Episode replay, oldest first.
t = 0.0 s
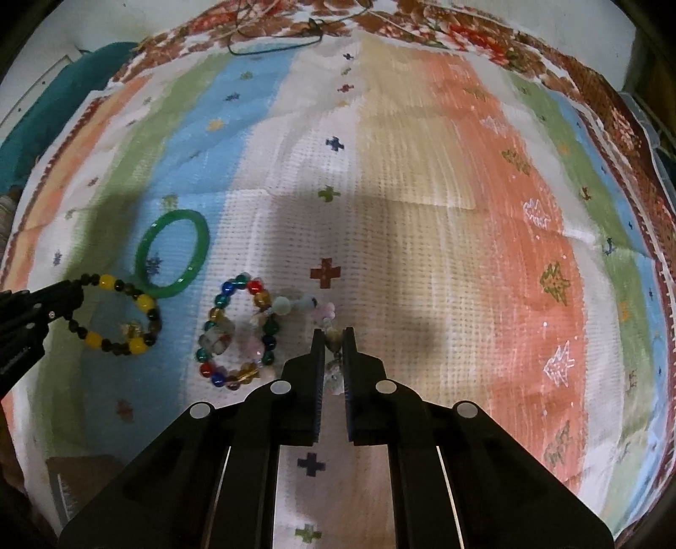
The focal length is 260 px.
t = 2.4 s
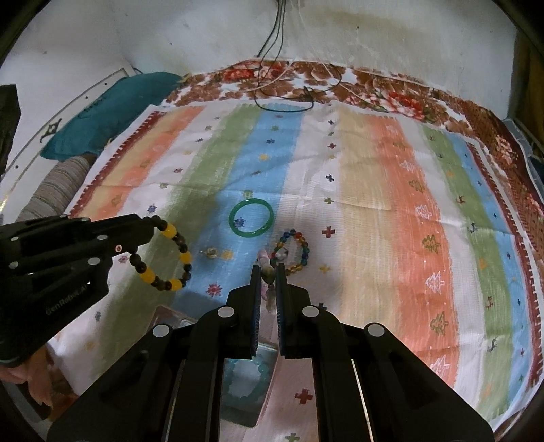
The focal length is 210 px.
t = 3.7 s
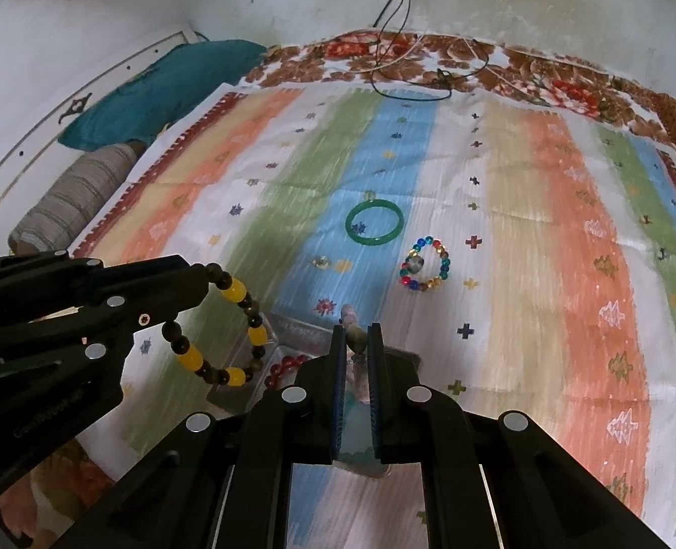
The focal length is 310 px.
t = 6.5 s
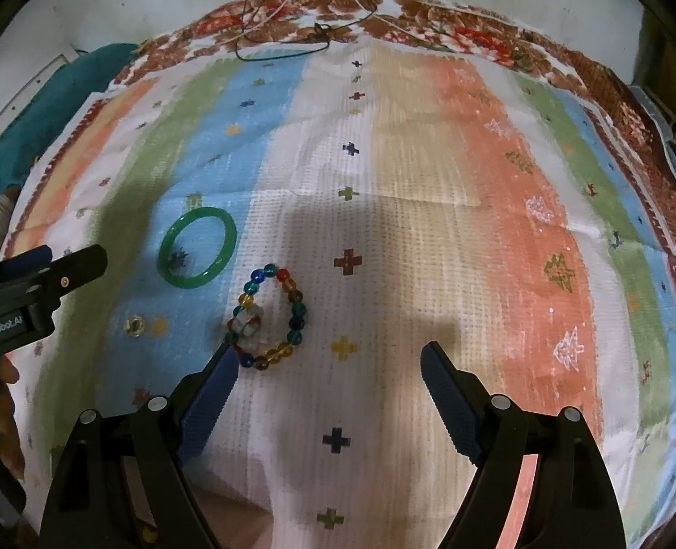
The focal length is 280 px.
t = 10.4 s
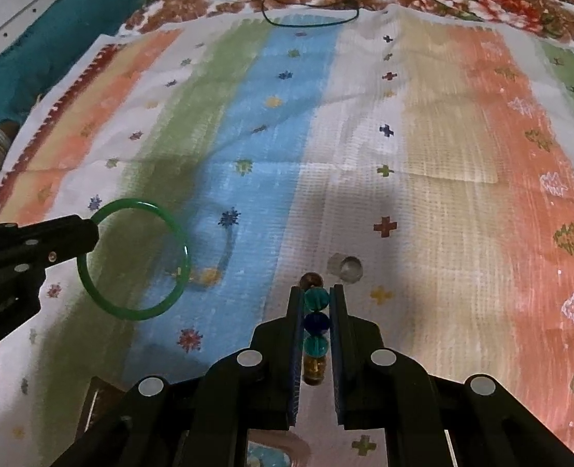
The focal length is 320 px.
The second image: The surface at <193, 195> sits 37.8 cm from the camera.
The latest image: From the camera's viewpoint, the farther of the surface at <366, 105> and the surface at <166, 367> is the surface at <366, 105>.
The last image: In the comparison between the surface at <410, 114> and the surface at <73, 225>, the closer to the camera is the surface at <73, 225>.
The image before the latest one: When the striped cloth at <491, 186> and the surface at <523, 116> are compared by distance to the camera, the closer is the striped cloth at <491, 186>.
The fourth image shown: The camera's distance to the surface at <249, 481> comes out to 13.0 cm.
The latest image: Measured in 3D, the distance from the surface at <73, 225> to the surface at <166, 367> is 13.9 cm.
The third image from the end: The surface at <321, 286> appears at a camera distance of 33.5 cm.
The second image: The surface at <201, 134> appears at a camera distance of 51.1 cm.
